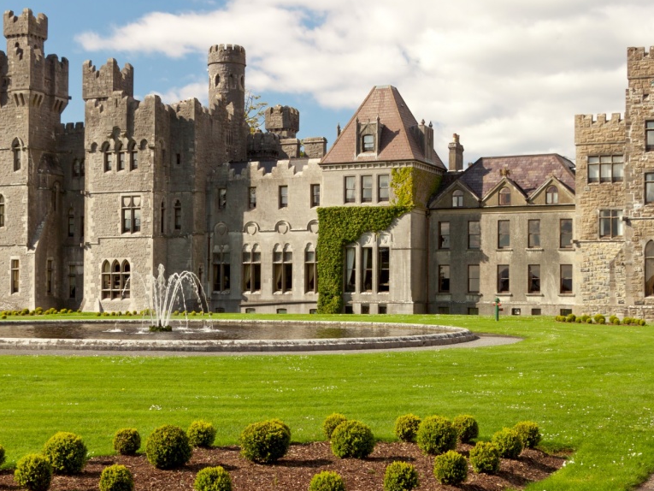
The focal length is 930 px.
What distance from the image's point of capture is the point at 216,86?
227ft

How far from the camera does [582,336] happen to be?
33.8 meters

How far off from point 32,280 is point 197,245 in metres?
11.7

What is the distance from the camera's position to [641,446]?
46.5ft

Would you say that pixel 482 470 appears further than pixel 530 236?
No

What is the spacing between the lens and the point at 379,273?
54742 mm

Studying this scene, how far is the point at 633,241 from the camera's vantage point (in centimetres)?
4832

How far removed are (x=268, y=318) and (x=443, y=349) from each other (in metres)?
17.5

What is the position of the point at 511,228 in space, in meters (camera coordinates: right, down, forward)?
(10.70, -0.96, 54.05)

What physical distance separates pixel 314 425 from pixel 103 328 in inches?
945

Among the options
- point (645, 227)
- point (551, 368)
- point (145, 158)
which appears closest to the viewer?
point (551, 368)

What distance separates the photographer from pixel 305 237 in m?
57.9

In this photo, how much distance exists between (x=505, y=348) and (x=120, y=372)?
12.3 m

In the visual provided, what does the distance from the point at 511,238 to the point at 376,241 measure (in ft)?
25.6

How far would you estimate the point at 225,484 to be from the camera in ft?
35.6

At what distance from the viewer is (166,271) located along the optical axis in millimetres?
58964

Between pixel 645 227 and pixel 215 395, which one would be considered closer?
pixel 215 395

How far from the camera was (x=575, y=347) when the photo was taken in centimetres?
2955

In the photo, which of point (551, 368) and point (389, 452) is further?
point (551, 368)

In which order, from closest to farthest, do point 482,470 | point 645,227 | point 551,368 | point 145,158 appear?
point 482,470, point 551,368, point 645,227, point 145,158

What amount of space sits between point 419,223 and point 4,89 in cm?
2985

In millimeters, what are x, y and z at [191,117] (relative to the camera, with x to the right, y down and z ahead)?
(-8630, -8112, 59072)

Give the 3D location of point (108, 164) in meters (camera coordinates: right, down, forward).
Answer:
(-14.10, -5.20, 59.85)
